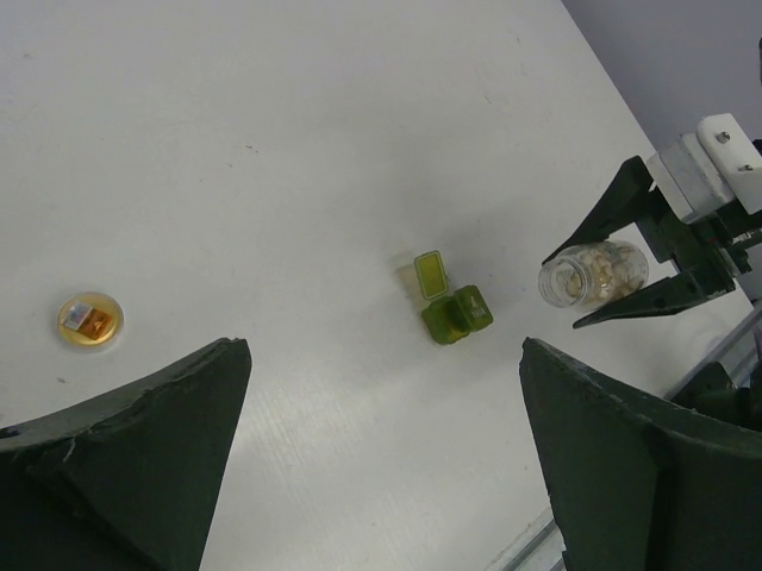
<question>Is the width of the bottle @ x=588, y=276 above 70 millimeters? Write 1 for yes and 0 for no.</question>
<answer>0</answer>
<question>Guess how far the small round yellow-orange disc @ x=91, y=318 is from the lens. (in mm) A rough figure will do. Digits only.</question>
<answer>307</answer>
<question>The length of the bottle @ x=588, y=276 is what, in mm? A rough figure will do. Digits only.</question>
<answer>88</answer>
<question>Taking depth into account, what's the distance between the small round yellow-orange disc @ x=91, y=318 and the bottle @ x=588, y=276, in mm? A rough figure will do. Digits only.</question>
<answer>340</answer>
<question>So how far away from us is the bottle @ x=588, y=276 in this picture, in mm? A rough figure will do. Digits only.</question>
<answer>328</answer>
